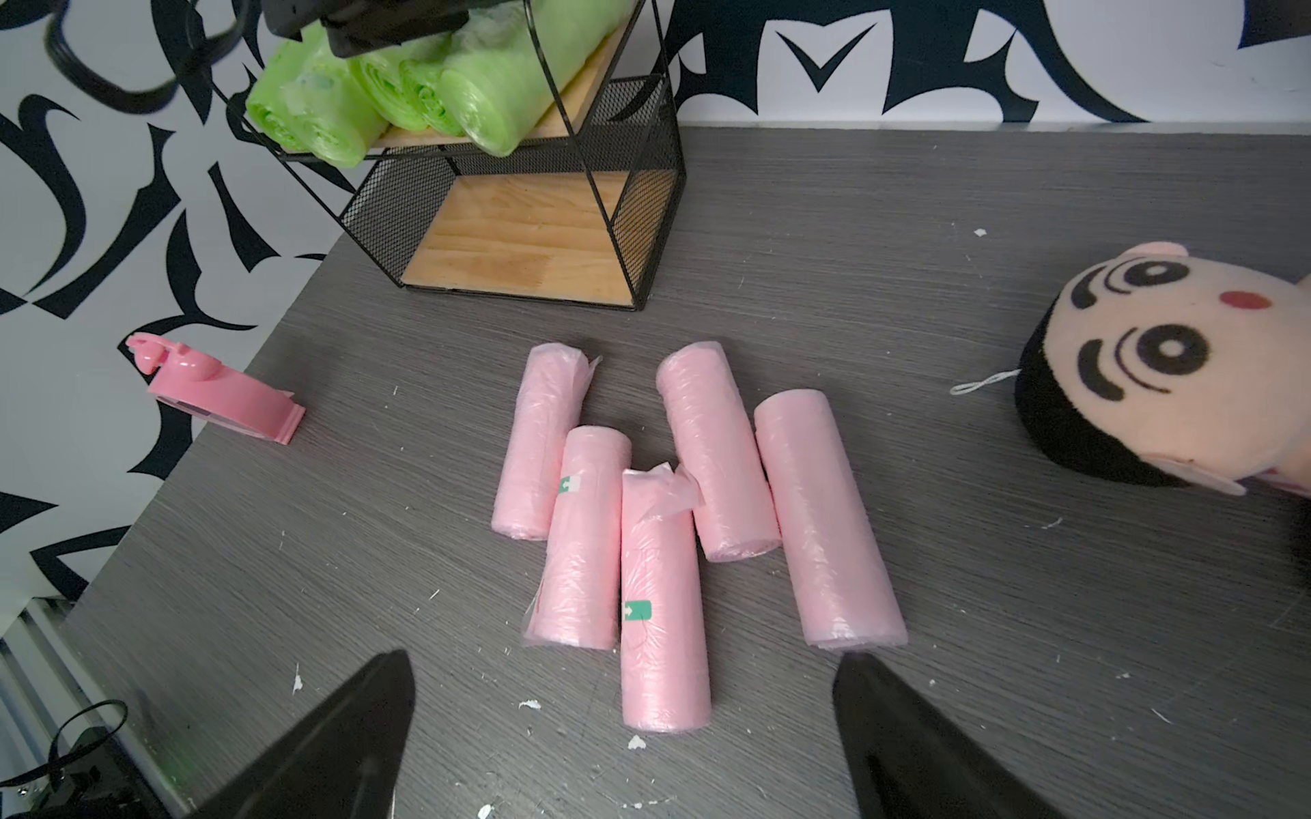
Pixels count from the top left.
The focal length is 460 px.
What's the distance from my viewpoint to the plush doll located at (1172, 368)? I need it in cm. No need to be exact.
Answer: 20
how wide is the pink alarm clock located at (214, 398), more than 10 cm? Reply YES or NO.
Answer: NO
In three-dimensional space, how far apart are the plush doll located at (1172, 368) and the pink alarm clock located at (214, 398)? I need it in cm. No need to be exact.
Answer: 64
